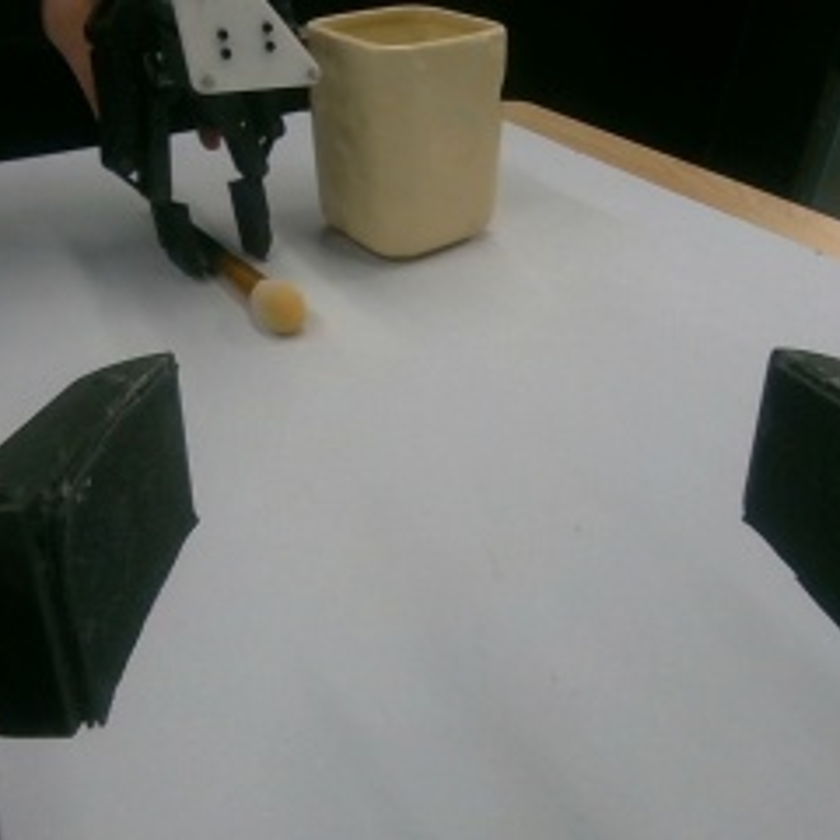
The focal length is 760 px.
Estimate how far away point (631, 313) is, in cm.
37.7
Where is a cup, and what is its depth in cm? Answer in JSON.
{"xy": [404, 96], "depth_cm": 35.8}
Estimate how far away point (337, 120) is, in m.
0.389
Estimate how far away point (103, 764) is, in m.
0.196
